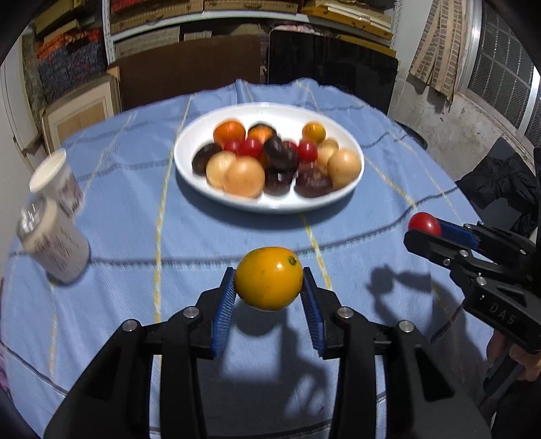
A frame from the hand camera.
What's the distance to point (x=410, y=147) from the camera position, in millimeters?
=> That's 342 mm.
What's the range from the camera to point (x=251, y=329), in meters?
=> I'd say 0.155 m.
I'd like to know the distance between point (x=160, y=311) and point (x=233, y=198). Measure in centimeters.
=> They're about 12.5 cm apart.
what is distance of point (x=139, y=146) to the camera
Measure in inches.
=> 12.0 in.
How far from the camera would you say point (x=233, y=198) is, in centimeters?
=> About 18.9 cm.
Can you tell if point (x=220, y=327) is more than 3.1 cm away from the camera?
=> yep
